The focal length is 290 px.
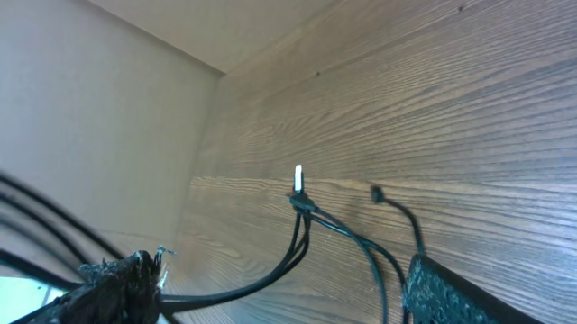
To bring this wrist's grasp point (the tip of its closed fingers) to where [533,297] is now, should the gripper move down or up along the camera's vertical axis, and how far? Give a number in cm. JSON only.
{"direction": "down", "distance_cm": 7.5}

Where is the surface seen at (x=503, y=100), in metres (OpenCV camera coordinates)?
(0.218, -0.060, 0.291)

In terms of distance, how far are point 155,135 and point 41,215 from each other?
376 mm

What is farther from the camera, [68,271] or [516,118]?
[68,271]

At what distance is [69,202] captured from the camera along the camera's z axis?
0.826 meters

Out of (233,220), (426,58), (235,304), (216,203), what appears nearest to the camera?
(426,58)

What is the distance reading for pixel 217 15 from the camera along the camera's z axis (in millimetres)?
744

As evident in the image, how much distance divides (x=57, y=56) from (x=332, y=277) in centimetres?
94.7

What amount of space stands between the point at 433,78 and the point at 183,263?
2.648 feet

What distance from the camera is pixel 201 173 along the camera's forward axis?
95.3 centimetres

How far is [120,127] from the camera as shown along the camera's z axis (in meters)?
0.909

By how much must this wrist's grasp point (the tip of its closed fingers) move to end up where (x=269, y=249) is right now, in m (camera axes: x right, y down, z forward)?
(-0.031, 0.130, 0.443)

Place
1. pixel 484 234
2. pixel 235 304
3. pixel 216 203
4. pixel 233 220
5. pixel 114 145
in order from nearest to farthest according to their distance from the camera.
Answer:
pixel 484 234
pixel 235 304
pixel 233 220
pixel 216 203
pixel 114 145

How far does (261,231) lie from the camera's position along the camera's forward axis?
57.4 centimetres

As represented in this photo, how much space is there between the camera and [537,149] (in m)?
0.257

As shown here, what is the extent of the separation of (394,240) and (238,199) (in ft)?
1.390

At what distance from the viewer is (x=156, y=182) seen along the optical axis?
96.6 centimetres

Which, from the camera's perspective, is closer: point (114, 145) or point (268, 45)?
point (268, 45)

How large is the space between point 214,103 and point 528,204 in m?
0.968

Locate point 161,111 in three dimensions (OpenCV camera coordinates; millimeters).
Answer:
(-419, -166, 982)

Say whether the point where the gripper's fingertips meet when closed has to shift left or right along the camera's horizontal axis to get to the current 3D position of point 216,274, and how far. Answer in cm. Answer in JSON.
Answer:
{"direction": "left", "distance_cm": 16.0}

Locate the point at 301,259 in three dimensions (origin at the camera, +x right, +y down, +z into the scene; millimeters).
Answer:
(24, 156, 460)

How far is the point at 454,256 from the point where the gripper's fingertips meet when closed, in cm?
26.1

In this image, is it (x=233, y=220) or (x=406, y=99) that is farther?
(x=233, y=220)

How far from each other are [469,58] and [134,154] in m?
0.921

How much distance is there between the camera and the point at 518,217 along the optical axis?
254 millimetres

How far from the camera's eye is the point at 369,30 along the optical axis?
488 mm
